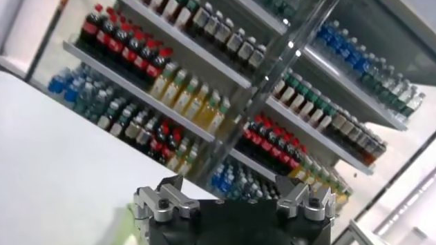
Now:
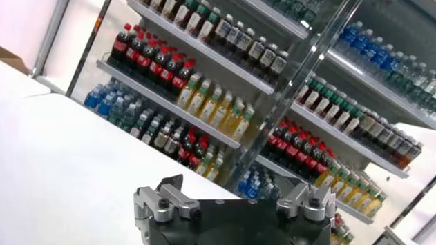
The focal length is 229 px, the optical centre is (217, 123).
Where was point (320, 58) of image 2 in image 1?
[297, 54]
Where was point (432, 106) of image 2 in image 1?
[397, 108]
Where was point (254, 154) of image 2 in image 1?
[228, 147]
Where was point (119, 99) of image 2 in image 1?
[87, 85]
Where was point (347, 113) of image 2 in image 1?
[321, 111]
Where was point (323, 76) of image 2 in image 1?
[299, 72]
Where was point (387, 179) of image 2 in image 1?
[355, 175]
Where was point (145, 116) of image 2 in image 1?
[116, 105]
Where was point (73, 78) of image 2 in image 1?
[35, 58]
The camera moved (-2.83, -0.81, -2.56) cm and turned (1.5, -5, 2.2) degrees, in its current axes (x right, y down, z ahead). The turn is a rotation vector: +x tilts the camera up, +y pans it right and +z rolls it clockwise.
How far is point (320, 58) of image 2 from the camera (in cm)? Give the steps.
Same point in image 1: (297, 54)
Lens distortion: small
Corrected for the turn = (297, 54) rotated by (-1.5, 5, -2.2) degrees = (317, 55)
Parallax in x = 317 - 320 = -3 px, too small to triangulate
Depth by eye ≈ 111.6 cm
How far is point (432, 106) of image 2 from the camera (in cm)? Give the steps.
Same point in image 1: (397, 108)
Lens distortion: small
Corrected for the turn = (397, 108) rotated by (-1.5, 5, -2.2) degrees = (431, 105)
Parallax in x = 431 - 432 = -1 px, too small to triangulate
Depth by eye ≈ 133.2 cm
